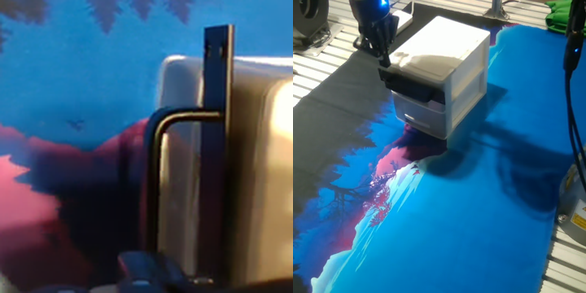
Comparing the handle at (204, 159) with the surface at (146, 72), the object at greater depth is the surface at (146, 72).
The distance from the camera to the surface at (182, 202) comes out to 14.5 inches.
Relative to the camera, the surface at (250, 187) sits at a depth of 10.7 inches.
